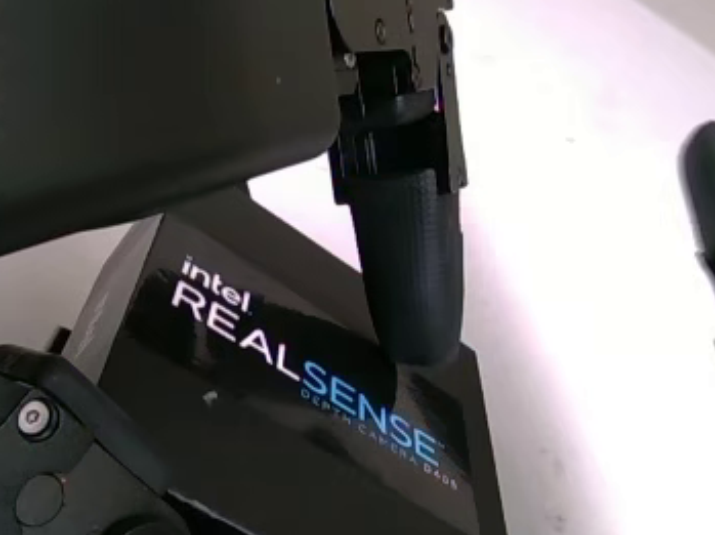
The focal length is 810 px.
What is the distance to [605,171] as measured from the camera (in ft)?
1.558

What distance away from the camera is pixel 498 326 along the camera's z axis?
355 millimetres

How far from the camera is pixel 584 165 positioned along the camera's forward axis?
1.528ft

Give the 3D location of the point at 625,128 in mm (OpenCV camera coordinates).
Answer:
(162, -84, 517)

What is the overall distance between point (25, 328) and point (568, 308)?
0.820ft

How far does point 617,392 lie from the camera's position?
1.221 ft

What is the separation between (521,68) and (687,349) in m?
0.184

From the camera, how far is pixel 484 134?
0.430 metres

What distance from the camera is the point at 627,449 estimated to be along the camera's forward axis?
0.355m

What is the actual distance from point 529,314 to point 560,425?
53 millimetres

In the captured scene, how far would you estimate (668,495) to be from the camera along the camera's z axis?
353 millimetres

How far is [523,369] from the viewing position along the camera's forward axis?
0.347 meters

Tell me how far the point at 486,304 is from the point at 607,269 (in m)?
0.095

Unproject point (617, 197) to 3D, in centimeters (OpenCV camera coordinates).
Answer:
(14.2, -3.8, 46.4)

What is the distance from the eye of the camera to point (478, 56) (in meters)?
0.468

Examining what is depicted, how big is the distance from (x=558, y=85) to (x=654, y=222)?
0.327 ft

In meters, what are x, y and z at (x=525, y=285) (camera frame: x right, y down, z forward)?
(0.076, 0.009, 0.379)
